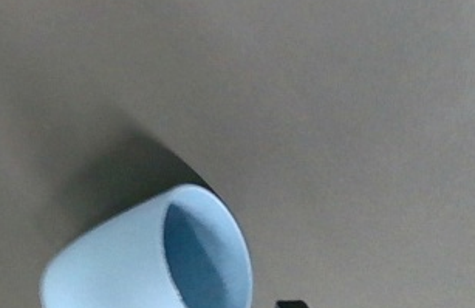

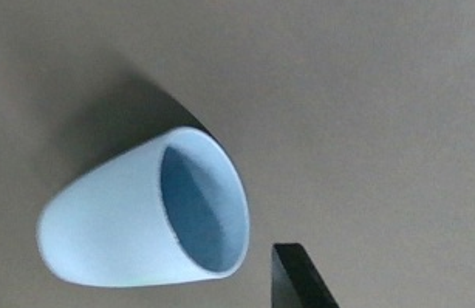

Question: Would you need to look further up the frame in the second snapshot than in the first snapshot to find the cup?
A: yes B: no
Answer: A

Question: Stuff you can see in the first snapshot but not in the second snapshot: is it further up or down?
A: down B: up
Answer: B

